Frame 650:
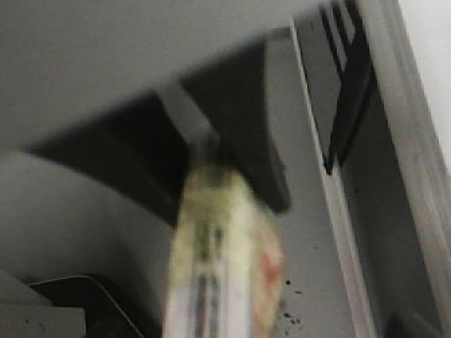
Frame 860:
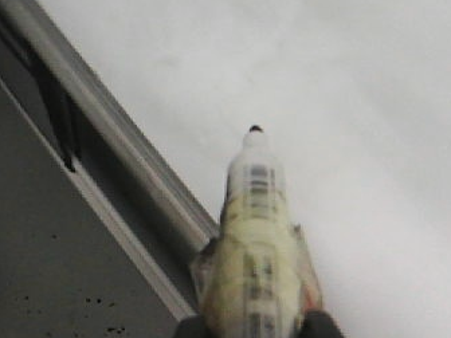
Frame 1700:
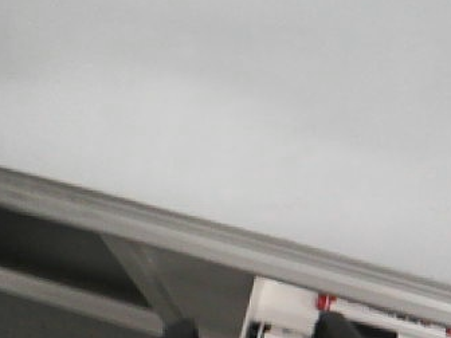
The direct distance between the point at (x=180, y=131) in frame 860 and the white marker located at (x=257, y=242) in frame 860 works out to 203 millimetres.
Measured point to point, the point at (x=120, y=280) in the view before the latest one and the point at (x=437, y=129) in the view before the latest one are 974 millimetres apart.
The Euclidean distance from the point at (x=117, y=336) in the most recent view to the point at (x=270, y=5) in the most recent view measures 975 millimetres.
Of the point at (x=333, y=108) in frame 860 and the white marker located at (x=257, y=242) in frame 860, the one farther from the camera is the point at (x=333, y=108) in frame 860.
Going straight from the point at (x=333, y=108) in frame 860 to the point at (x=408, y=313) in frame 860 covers 88 millimetres.
